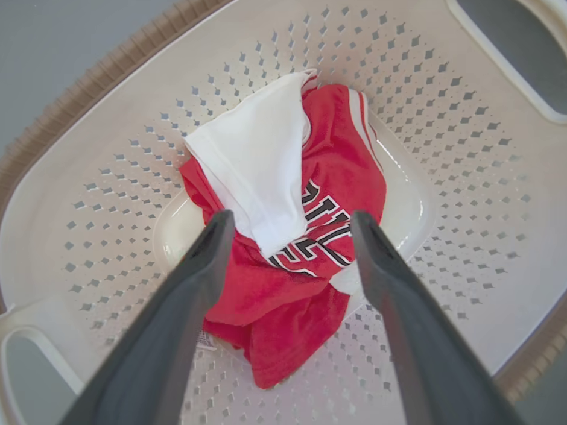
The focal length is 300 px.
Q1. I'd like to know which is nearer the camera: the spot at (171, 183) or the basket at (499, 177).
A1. The basket at (499, 177), it seems.

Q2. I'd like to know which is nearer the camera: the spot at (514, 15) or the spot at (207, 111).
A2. The spot at (207, 111), it seems.

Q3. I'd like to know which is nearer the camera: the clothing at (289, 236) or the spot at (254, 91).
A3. The clothing at (289, 236), it seems.

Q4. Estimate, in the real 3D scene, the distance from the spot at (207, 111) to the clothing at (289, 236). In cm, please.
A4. Roughly 11 cm in a straight line.

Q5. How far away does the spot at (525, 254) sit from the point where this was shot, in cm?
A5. I'd estimate 16 cm.

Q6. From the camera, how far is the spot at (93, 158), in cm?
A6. About 16 cm.

